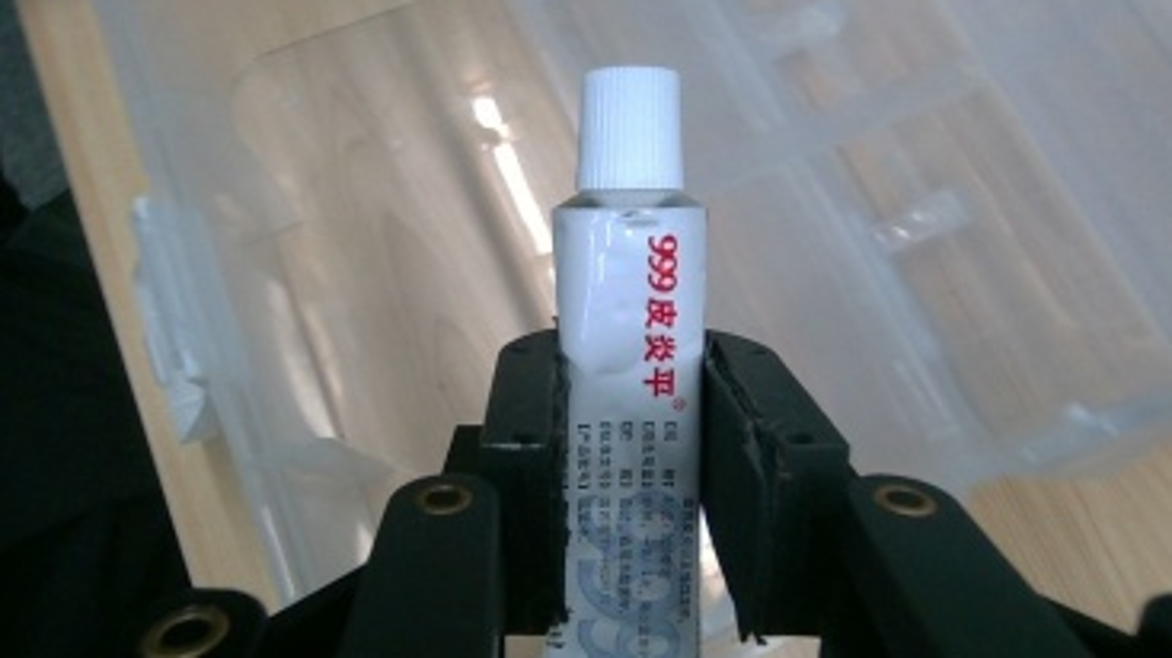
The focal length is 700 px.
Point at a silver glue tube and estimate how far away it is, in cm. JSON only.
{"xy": [621, 656], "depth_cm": 9.4}
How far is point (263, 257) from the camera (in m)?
0.306
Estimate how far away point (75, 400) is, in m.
0.298
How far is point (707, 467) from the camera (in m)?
0.098
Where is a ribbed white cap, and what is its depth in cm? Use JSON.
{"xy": [630, 94], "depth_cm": 9.8}
